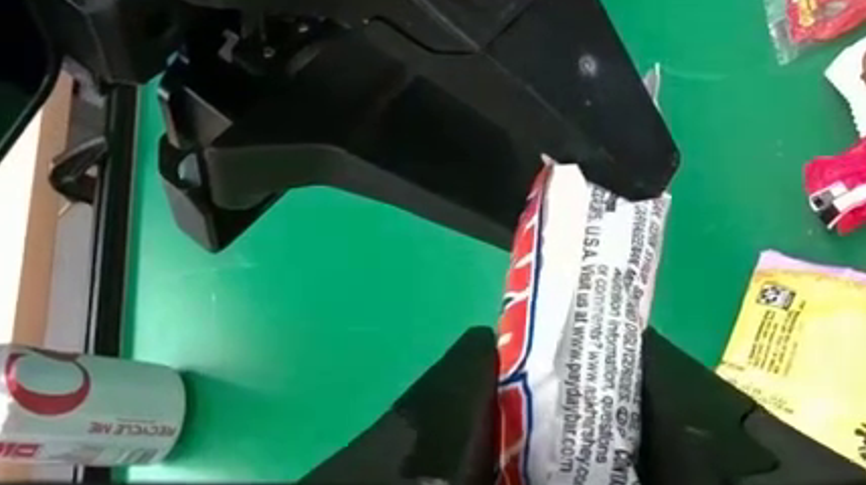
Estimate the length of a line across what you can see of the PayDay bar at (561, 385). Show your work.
True span ≈ 1.9 cm
Edge pixels: (497, 382), (641, 389)
Span in pixels = √((641 - 497)² + (389 - 382)²) = 144 px
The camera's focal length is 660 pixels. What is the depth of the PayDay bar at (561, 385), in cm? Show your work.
Depth = focal length × true span / span in pixels = 660 × 1.9 / 144 = 8.7 cm
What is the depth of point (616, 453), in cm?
8.4
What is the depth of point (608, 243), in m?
0.096
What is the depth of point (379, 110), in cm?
13.8
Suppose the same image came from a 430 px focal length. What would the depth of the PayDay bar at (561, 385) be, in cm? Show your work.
Depth = focal length × true span / span in pixels = 430 × 1.9 / 144 = 5.7 cm
